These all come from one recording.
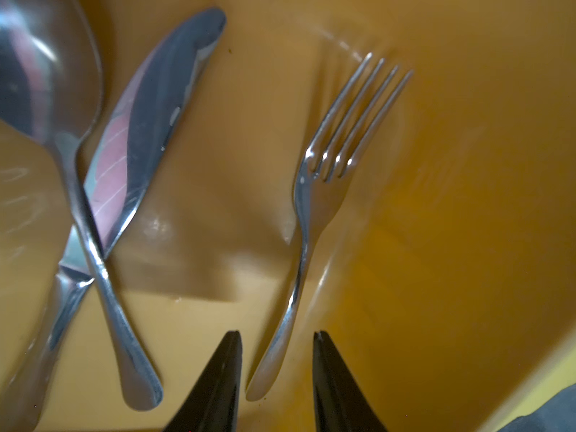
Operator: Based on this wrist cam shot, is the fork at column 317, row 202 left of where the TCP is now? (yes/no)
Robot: No
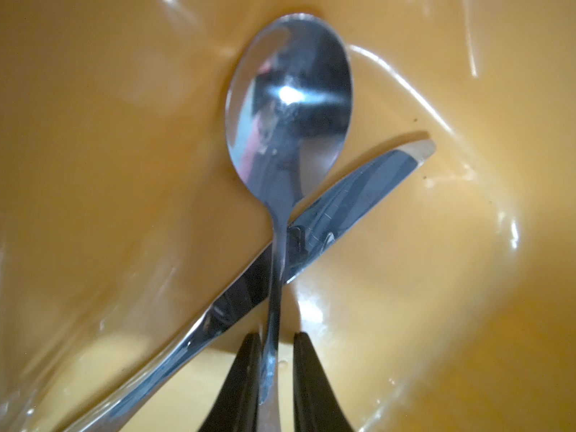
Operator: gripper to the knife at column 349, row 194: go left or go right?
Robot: right
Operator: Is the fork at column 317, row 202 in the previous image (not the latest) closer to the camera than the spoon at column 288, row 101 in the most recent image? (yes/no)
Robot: No
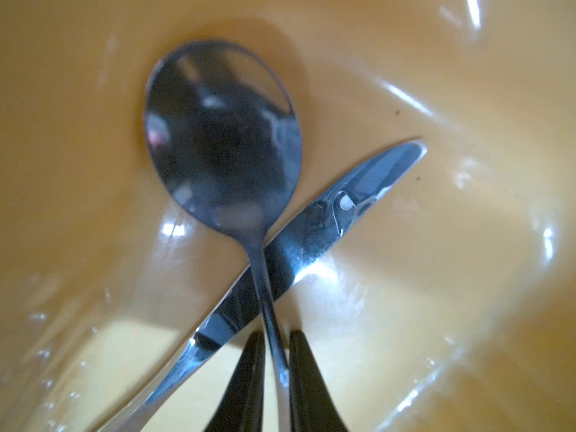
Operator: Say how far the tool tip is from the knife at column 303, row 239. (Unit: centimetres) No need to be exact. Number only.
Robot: 5
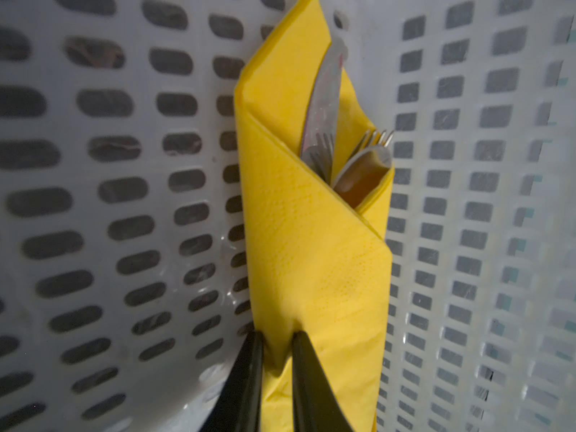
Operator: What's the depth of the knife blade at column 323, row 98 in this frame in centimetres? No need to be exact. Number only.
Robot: 8
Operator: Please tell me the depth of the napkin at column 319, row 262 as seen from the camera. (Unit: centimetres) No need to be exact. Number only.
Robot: 8
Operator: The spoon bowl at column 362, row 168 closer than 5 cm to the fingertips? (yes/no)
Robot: No
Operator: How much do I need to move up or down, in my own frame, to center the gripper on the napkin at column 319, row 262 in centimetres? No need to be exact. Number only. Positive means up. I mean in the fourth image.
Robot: 4
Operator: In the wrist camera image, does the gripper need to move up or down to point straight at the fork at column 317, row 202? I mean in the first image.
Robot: up
